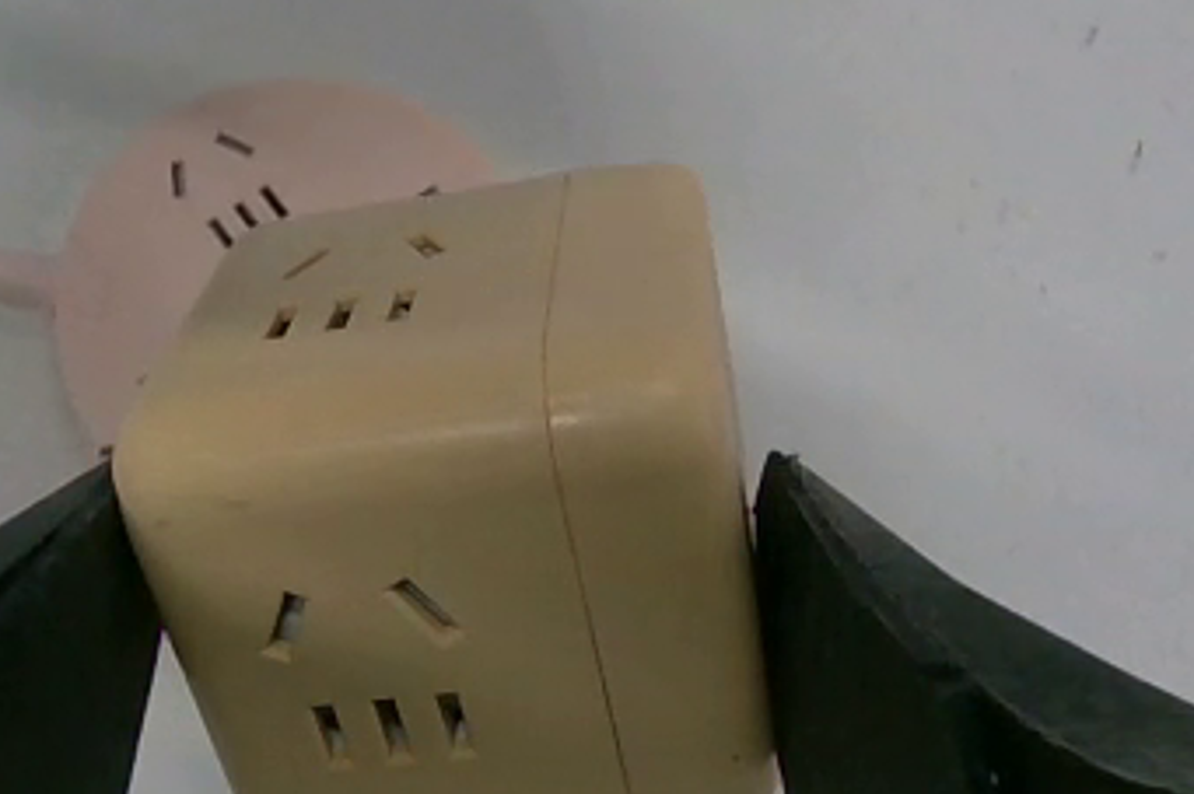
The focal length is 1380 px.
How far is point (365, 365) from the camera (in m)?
0.13
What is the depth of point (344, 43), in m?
0.32
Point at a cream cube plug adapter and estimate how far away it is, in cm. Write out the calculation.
Pixel: (446, 508)
Edges: (134, 548), (740, 485)
Size in pixels = √((740 - 134)² + (548 - 485)²) = 609 px
Real size ≈ 5.6 cm
Depth = focal length × real size / size in pixels = 1380 × 5.6 / 609 = 12.7 cm
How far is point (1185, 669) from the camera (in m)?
0.35
